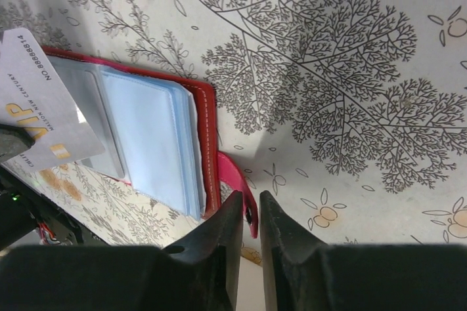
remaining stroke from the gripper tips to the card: 4.9 cm
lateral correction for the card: Left
